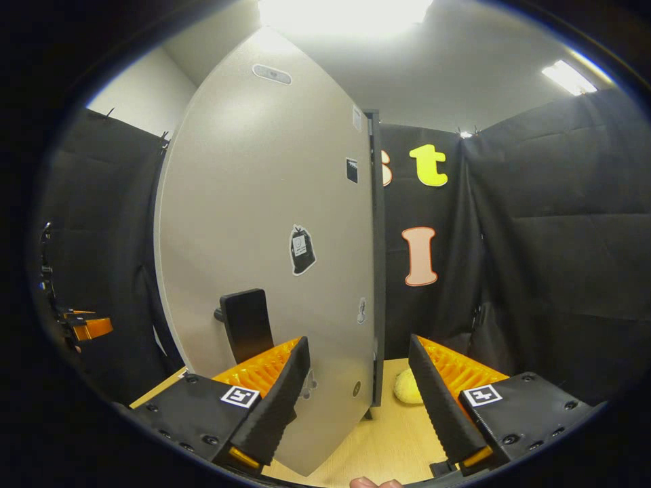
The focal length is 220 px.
- Tell me if point (x=443, y=240) is nearer to the camera than 550 mm. Write 1 for yes and 0 for no.
= 0
- Straight-line distance, point (x=489, y=173) to point (x=255, y=358) in mm? Just the number.
= 1102
- distance camera point (x=255, y=358)
[mm] Just the number.
= 112
- Depth to point (x=443, y=96), please. [mm] Just the number.
= 952
- camera to point (x=477, y=188) distance pls
[mm] Just the number.
= 827
